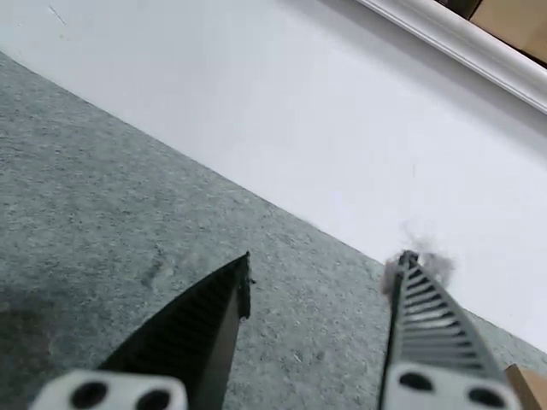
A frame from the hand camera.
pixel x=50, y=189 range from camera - 31.4 centimetres
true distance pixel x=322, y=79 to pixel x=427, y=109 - 11.7 centimetres
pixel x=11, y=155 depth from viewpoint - 32.4 centimetres
